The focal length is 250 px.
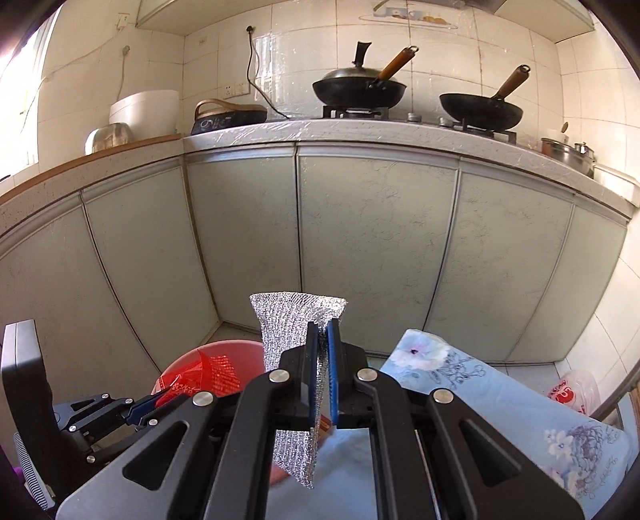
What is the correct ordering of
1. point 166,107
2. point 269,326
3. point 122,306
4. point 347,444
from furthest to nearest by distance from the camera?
point 166,107 > point 122,306 > point 347,444 > point 269,326

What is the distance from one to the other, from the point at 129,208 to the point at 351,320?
740 mm

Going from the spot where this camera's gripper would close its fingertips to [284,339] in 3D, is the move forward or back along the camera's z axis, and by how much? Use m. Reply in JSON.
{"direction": "forward", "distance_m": 0.019}

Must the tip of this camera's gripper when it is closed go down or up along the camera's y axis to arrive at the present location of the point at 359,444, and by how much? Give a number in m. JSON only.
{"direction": "down", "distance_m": 0.157}

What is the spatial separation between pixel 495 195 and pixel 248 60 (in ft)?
4.191

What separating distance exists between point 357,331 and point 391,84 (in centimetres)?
80.0

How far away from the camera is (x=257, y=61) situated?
90.3cm

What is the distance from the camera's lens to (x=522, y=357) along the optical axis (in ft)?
2.213

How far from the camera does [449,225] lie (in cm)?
55.0

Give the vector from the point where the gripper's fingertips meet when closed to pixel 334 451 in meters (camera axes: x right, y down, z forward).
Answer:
(0.012, 0.157, 0.072)

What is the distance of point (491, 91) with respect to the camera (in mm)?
699

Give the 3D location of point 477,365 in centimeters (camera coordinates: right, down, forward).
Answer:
(21.9, 14.2, 27.4)

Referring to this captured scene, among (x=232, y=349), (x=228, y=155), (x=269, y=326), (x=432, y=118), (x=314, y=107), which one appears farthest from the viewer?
(x=314, y=107)

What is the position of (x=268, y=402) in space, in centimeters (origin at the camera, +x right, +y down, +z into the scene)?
(-1.6, 4.2, 6.6)

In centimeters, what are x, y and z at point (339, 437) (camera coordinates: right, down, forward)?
(1.9, 18.6, 21.9)

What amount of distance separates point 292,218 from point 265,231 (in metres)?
0.099

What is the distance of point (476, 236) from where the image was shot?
53.9cm

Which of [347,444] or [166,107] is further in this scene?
[166,107]

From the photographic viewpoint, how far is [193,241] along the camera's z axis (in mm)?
765

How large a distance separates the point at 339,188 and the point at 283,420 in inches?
22.45

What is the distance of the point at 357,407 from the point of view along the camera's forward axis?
0.068m

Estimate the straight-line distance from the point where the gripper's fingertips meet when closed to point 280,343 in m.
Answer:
0.037

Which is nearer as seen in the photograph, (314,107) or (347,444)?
(347,444)

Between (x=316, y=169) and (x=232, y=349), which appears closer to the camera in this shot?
(x=232, y=349)

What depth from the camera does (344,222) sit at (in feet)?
2.046

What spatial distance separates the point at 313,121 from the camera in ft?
1.643

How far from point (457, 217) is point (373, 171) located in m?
0.237
